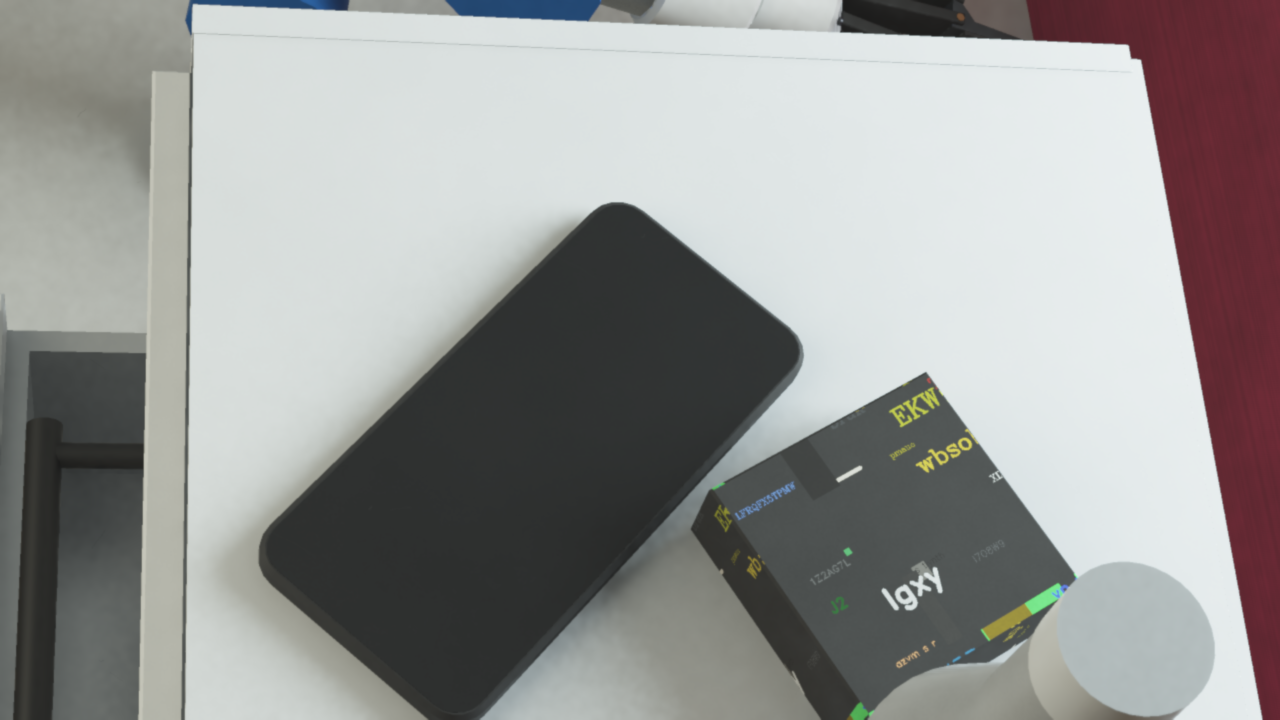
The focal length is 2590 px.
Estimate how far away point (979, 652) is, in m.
0.693
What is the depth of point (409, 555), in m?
0.695
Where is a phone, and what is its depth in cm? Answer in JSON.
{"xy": [530, 463], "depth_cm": 71.3}
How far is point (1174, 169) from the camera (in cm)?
149.5
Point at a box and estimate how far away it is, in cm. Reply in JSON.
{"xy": [882, 551], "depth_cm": 69.8}
